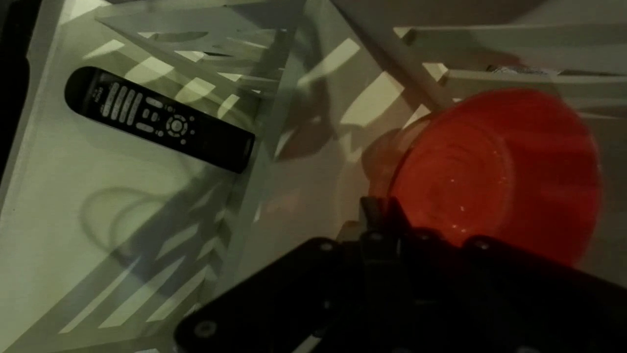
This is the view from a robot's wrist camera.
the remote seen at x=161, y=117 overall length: 232 mm
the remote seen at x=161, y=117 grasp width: 52 mm
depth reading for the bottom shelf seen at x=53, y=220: 380 mm
